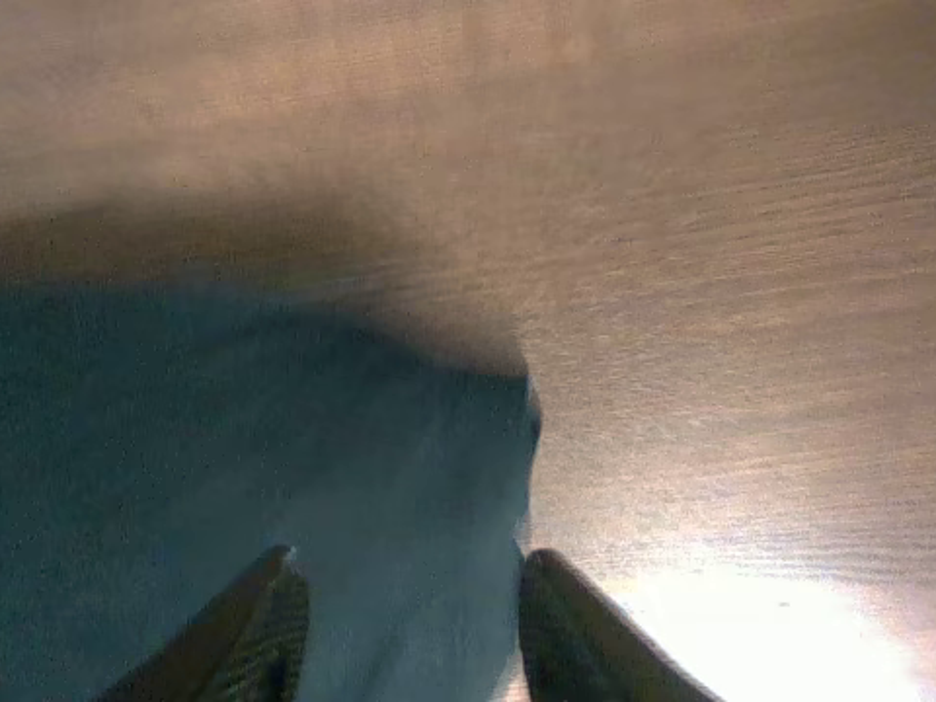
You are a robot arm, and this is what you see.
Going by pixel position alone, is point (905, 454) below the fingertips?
no
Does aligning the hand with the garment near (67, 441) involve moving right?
no
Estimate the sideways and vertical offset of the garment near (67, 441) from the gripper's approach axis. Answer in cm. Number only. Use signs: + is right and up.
[-16.7, -9.6]
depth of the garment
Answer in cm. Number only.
30.5
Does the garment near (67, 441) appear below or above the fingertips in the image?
above
